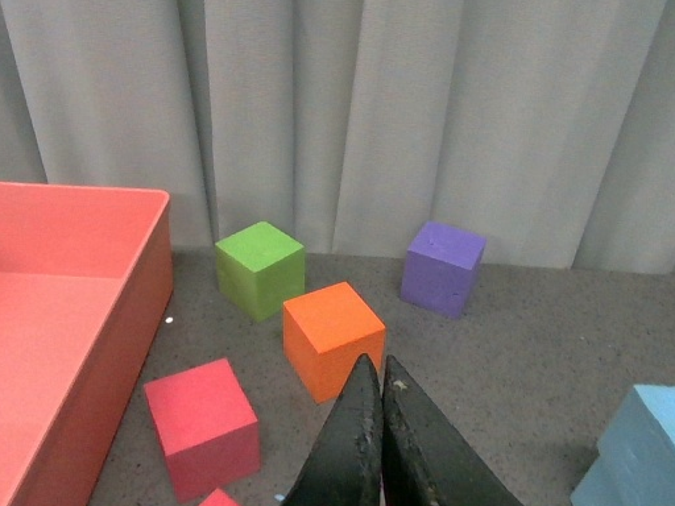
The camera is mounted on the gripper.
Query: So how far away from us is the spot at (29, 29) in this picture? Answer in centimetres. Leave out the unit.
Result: 45.6
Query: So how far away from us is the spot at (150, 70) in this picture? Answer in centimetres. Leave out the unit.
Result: 47.2
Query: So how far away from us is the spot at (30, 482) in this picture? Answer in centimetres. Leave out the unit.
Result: 24.3
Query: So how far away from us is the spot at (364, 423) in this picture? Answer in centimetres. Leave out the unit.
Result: 7.7
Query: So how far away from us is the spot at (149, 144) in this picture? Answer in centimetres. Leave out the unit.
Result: 51.3
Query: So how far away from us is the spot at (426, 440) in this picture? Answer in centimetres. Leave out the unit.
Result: 7.4
